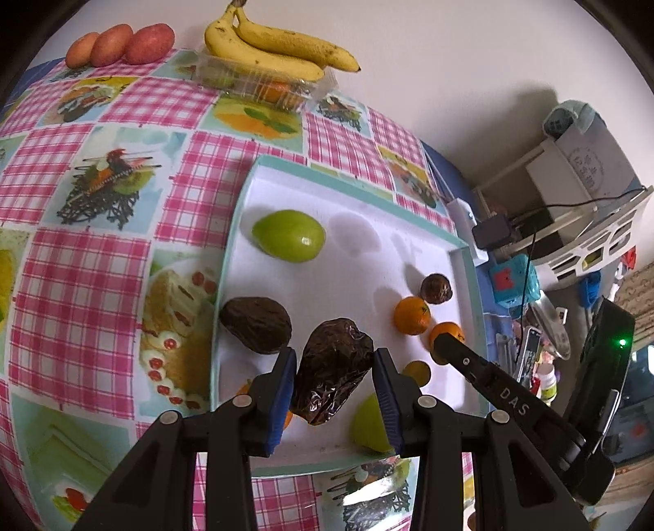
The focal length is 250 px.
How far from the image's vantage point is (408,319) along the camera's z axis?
21.1cm

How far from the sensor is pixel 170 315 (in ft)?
0.456

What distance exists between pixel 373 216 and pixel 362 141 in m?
0.156

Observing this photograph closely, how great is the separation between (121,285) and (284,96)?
0.271 metres

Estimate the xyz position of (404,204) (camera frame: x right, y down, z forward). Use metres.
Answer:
(0.094, -0.107, 0.300)

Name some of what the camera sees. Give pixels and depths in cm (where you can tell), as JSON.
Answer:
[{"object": "white tray", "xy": [360, 212], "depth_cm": 25.1}, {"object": "dark wrinkled avocado", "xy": [333, 369], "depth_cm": 10.9}, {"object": "green fruit", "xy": [288, 235], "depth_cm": 16.4}, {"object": "clear plastic box", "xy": [261, 85]}]

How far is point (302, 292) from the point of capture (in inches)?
7.52

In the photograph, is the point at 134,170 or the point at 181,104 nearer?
the point at 134,170

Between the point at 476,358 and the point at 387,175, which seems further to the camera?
the point at 387,175

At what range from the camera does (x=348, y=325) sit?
0.401 feet

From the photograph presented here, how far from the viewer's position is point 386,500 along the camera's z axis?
162 mm

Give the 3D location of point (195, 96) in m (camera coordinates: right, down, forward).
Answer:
(-0.157, -0.222, 0.195)

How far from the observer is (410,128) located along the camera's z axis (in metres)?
0.435

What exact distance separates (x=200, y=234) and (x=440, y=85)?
49.5 centimetres

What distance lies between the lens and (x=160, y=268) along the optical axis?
14.3cm

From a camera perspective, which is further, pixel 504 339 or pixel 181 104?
pixel 504 339

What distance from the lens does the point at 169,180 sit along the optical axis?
16.2 cm

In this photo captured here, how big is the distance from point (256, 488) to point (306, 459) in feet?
0.142
